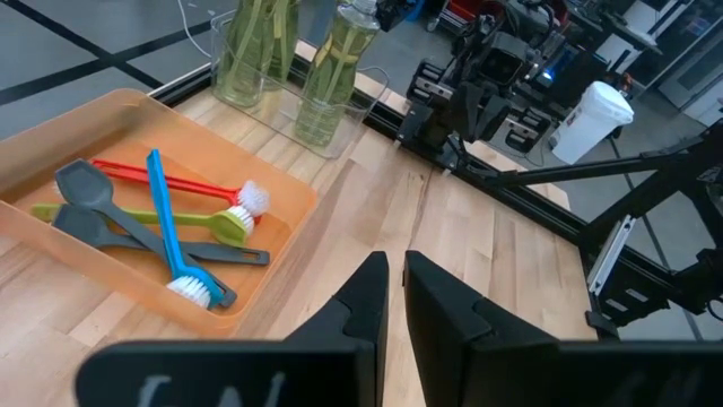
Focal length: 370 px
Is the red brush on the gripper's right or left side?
I'm going with left.
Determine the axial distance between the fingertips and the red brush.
29.7 cm in the pointing direction.
